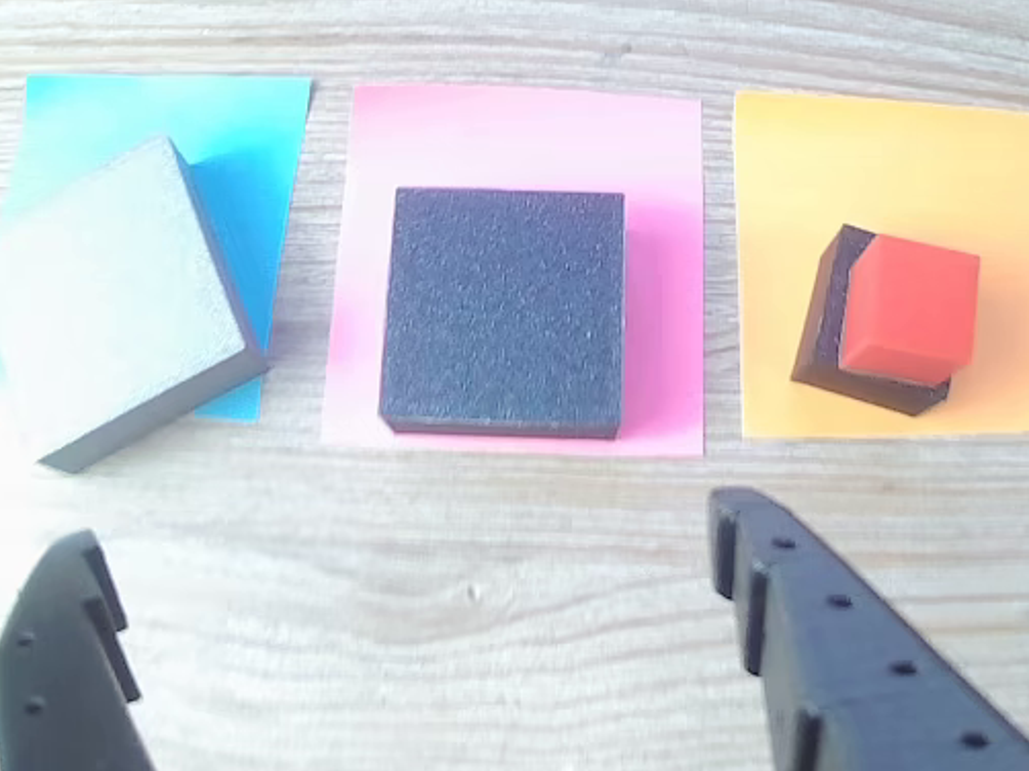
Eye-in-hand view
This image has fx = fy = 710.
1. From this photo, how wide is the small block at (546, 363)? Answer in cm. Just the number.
9.2
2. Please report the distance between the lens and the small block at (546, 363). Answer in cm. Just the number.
27.1
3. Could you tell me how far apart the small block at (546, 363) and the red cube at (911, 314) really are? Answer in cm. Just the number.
13.8
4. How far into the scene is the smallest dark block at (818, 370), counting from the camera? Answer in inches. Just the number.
11.4
